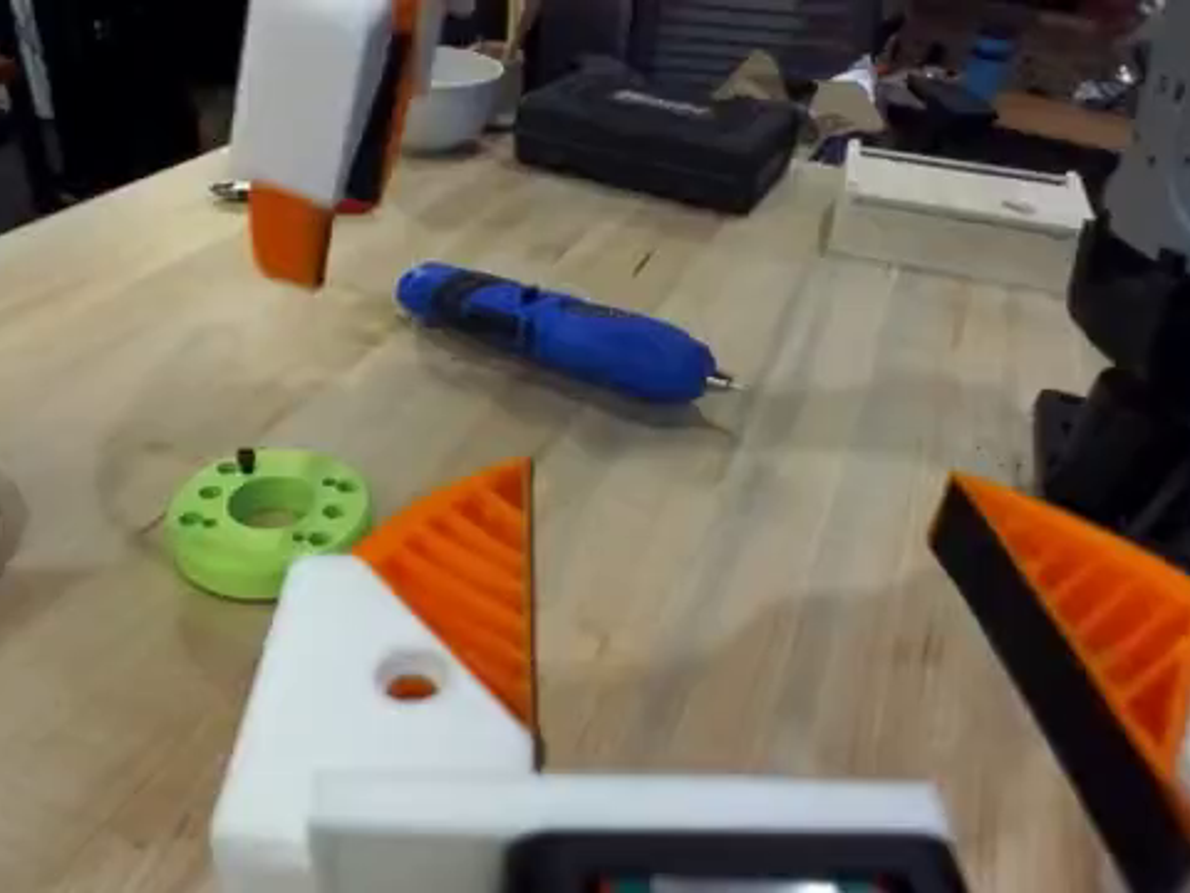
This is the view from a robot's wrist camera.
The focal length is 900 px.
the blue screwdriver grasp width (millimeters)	42
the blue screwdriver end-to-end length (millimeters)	218
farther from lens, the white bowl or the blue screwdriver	white bowl
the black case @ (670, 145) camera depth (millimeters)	768
